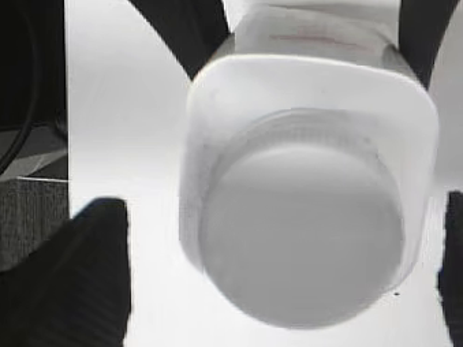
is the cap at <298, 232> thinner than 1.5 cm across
no
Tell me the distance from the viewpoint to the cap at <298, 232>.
0.123 m
